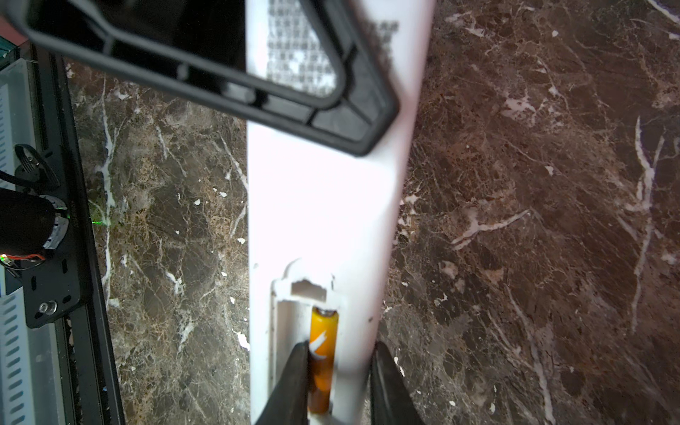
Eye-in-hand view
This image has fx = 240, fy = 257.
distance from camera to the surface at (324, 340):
7.9 cm
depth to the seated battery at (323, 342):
8.0 cm
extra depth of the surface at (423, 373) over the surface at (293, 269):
12.3 cm
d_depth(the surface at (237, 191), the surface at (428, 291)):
5.1 cm
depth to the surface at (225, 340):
22.8 cm
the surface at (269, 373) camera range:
8.3 cm
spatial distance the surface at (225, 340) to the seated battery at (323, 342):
19.3 cm
